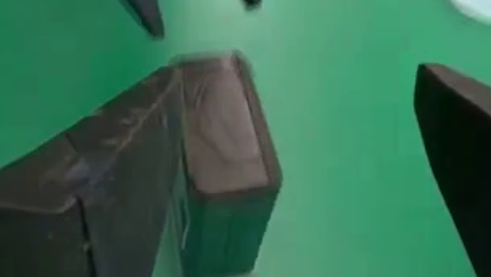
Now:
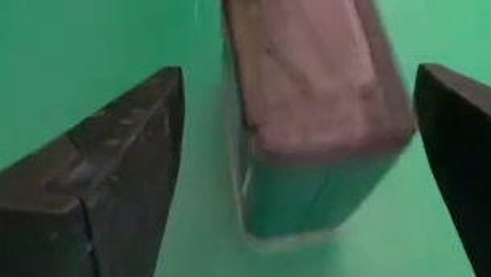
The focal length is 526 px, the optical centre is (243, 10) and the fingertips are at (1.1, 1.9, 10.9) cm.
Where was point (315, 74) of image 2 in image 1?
[228, 151]
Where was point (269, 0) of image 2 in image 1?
[201, 110]
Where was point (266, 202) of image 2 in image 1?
[196, 245]
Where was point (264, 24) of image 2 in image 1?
[198, 123]
